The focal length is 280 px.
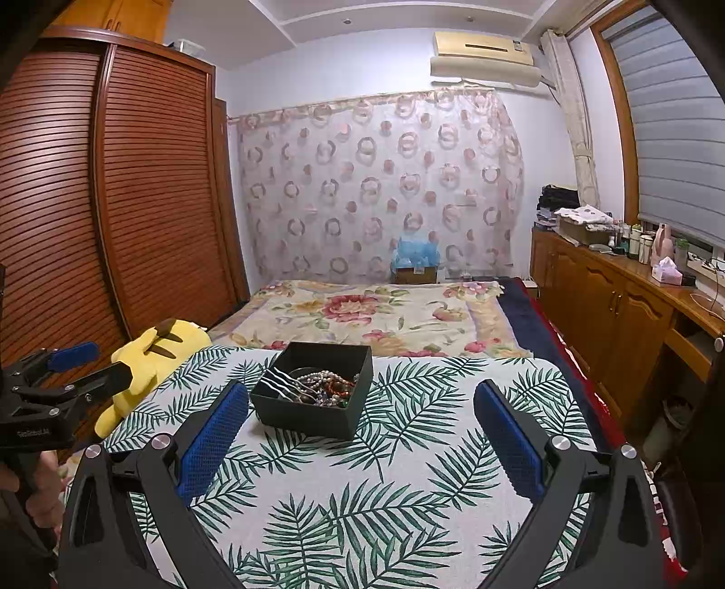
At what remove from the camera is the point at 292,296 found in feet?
4.762

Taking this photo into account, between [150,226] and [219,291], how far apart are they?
54.3cm

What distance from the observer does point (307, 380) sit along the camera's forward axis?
1.282ft

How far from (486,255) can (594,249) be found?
94.1cm

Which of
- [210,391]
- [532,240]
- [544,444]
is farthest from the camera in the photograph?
[532,240]

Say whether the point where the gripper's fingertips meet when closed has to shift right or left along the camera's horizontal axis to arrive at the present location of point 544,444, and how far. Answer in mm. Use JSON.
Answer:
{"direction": "right", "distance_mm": 55}

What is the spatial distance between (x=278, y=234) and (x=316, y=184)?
20.87 inches

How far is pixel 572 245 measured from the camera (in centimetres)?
132.4

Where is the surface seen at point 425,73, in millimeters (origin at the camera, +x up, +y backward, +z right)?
(1799, -1559, 501)

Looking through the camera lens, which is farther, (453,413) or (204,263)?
(204,263)

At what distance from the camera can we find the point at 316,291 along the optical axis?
5.027 feet

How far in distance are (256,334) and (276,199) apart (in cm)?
145.0

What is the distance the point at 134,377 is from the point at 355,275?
6.219ft

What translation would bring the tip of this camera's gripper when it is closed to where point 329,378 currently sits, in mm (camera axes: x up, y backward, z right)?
(-64, -248, -45)

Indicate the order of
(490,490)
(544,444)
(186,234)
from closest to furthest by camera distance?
(544,444) → (490,490) → (186,234)

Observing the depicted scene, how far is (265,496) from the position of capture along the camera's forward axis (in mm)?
232

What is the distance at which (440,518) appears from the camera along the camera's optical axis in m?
0.197

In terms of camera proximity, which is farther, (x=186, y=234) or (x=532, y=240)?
(x=532, y=240)

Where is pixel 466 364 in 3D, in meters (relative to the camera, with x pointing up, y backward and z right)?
(-0.090, -0.405, 0.163)

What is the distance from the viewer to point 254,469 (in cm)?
26.6

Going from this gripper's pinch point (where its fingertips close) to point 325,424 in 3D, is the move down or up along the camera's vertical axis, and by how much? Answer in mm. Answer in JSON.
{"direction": "down", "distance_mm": 99}

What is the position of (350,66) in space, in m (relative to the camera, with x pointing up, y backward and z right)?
(1.911, -1.619, -0.080)

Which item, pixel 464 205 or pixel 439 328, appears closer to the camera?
pixel 439 328

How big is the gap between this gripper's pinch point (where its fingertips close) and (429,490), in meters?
0.191

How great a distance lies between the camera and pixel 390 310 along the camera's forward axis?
1278 millimetres

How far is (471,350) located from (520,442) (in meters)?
0.896

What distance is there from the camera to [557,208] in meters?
1.557
